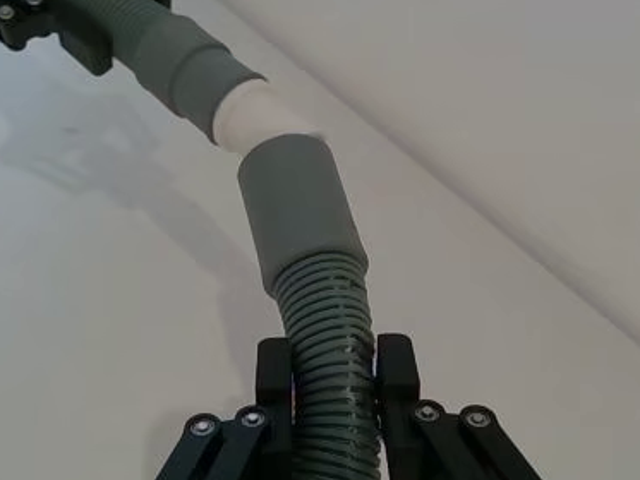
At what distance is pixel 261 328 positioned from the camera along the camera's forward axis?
32.3 centimetres

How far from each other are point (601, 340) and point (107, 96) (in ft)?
1.07

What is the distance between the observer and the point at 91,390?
0.28 meters

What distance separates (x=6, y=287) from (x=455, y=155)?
0.960 feet

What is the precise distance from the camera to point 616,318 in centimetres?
40.5

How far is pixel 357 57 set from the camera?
1.609 feet

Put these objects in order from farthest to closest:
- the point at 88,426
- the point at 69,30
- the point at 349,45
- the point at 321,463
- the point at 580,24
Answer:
the point at 349,45 > the point at 580,24 > the point at 88,426 > the point at 69,30 > the point at 321,463

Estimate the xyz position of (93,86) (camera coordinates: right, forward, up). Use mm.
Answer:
(-142, 427, 96)

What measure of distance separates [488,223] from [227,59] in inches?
10.54

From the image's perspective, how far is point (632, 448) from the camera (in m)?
0.32

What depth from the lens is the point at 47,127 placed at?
38.9 cm

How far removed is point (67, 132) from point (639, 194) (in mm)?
326

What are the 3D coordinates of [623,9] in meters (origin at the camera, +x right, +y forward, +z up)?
(0.155, 0.354, 0.117)

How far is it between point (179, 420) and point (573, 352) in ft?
0.70

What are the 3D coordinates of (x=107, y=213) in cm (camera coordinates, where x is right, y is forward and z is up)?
(-11.1, 35.3, 1.4)

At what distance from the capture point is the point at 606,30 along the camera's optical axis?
36.4 cm

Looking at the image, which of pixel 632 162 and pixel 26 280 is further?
pixel 632 162

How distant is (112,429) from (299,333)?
14.4 cm

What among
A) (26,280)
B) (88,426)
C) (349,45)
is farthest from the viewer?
(349,45)

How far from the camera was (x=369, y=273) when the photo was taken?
1.205ft

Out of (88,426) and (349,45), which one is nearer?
(88,426)

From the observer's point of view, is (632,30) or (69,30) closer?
(69,30)

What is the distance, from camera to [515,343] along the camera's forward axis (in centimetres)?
35.5
